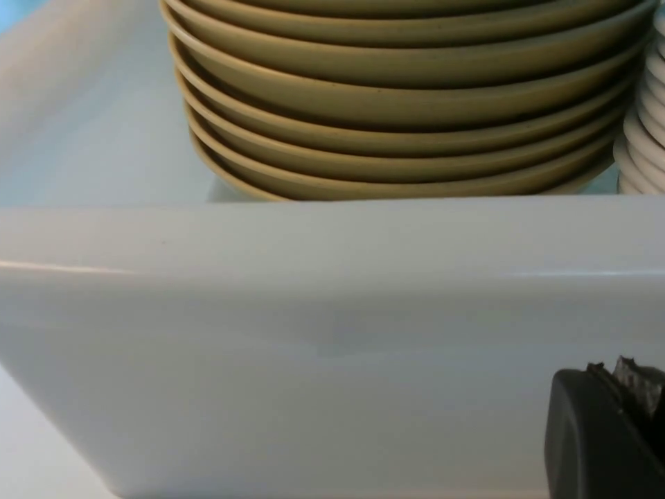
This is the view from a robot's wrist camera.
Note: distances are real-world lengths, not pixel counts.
The point at (581, 172) and the point at (649, 23) sit about 2.2 inches from each other.
Of the point at (439, 172) and the point at (240, 273), the one in front from the camera's view is the point at (240, 273).
In the real scene, the point at (52, 222) and the point at (439, 172) are separated by 5.1 inches, point to point.
Looking through the camera, the point at (528, 122) is about 8.3 inches away.
